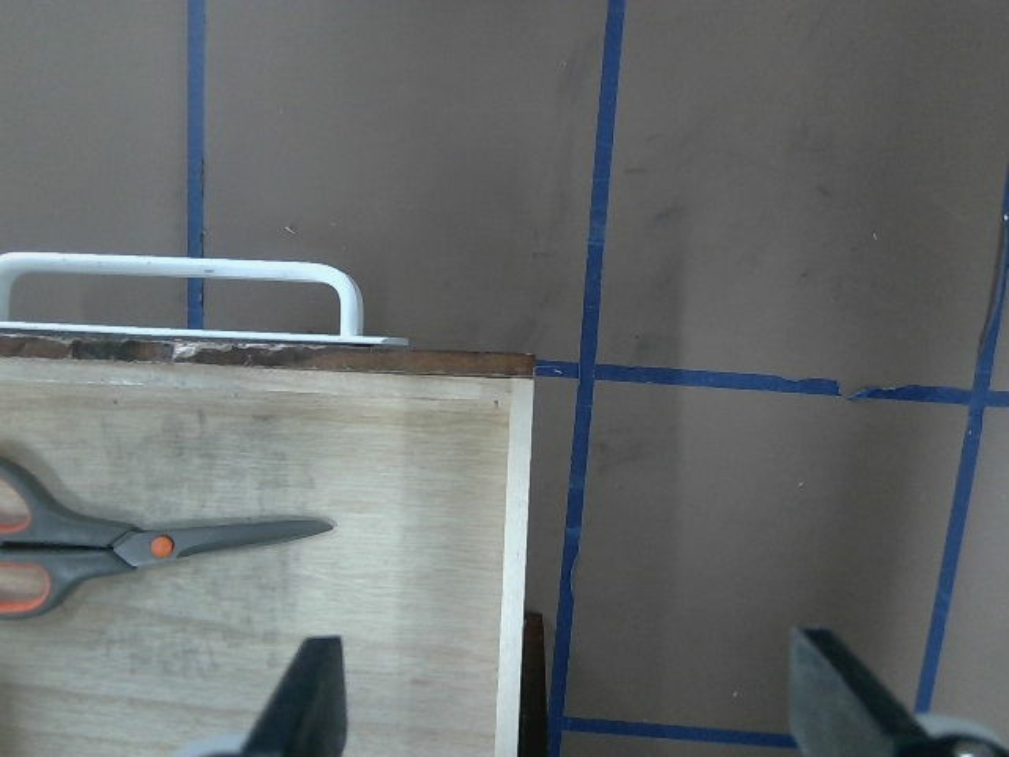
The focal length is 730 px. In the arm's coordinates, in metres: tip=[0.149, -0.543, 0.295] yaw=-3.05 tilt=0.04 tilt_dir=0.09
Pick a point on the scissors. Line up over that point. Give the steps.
Scissors: at (54, 548)
Where the gripper would land: (548, 426)
Offset right in the image ≈ -0.233 m
Offset up in the image ≈ -0.034 m
Image right, in the arm's axes = (cos(yaw), sin(yaw)) = (cos(-3.05), sin(-3.05)) = (-0.996, -0.091)
Image up, in the arm's axes = (-sin(yaw), cos(yaw)) = (0.091, -0.996)
Move = offset right × image right + offset up × image up = -0.233 × (-0.996, -0.091) + (-0.034) × (0.091, -0.996) = (0.229, 0.055) m
New position = tip + move = (0.149, -0.543) + (0.229, 0.055) = (0.378, -0.488) m
Length of the move = √(0.229² + 0.055²) = 0.236 m
Lined up before moving (within 0.02 m)? 0.236 ≥ 0.02, so no
